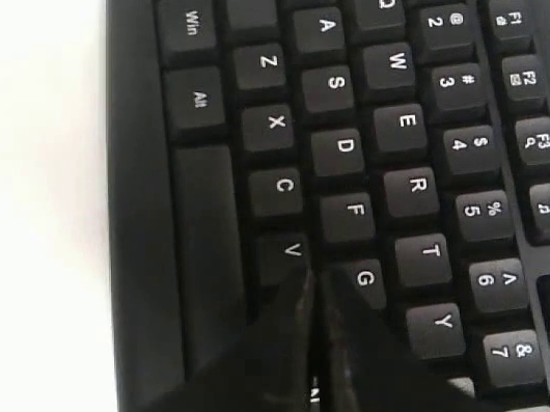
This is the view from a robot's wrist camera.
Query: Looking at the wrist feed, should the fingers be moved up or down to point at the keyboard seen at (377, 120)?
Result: up
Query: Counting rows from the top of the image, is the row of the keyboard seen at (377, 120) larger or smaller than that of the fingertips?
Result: smaller
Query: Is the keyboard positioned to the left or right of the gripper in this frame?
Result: right
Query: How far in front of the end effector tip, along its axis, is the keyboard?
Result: ~4.4 cm
